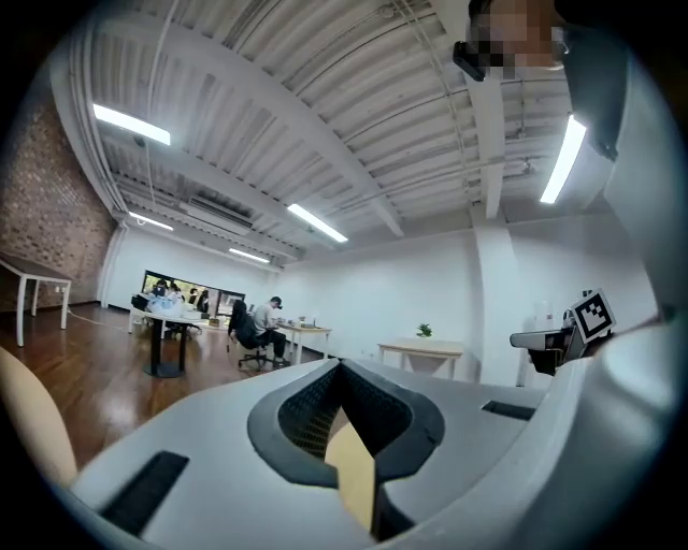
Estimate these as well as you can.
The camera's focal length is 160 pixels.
Query: Say the depth of the spot at (214,295). Report lengths in centimeters. Just the number.
Result: 445
Query: Tell me if the spot at (490,218) is nearer to the camera than 100 cm.
Result: no
Query: So how far away from us is the spot at (372,306) in this picture (centimeters)? Just the number.
Result: 311
Query: Please compute the straight-line distance between the spot at (490,218) and the spot at (345,262). Report lengths in centimeters. Just the number.
Result: 293
Query: Is the spot at (461,251) nearer to the camera than the spot at (345,262), or the other way round?
Result: spot at (461,251)
Query: From where this photo was taken, how far away is the spot at (323,281) (centimeters)? Just the number.
Result: 408
Query: Measure how far the spot at (214,295) and the spot at (461,251) are from each other. Report lengths in centimeters. Just the number.
Result: 653
